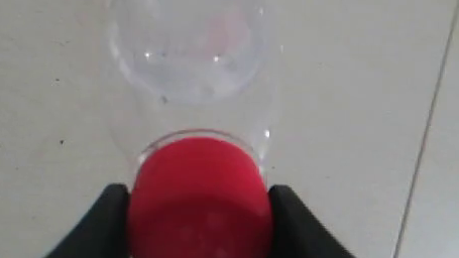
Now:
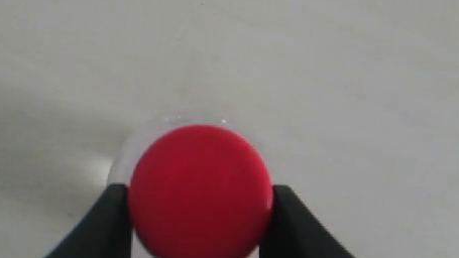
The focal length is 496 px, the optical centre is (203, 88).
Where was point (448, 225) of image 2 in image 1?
[386, 177]
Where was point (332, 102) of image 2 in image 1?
[296, 33]
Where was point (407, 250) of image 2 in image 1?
[342, 197]
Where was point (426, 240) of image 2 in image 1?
[362, 189]
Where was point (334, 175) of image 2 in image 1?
[283, 112]
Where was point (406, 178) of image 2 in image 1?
[355, 125]
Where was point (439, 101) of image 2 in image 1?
[403, 50]
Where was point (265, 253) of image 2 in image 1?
on the gripper
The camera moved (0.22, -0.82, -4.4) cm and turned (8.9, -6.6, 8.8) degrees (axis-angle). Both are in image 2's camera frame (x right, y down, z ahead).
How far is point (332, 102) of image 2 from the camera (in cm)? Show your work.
Match in image 1: (296, 33)
Lens distortion: small
Without the rotation = (296, 33) rotated by (-8.9, 6.6, -8.8) degrees = (352, 91)
Shift in x = 352 - 332 = 20 px
Pixels from centre = 352 - 203 = 149 px
Depth = (focal length · move right - pixels from centre · move ahead) / shift = (496 · 0.22 - 149 · (-4.4)) / 20 = (109.12 - (-655.6)) / 20 = 764.72 / 20 = 38.2 cm
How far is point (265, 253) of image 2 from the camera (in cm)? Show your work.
Match in image 1: it moves with the camera, so can't triangulate
Estimated depth ≈ 11.0 cm
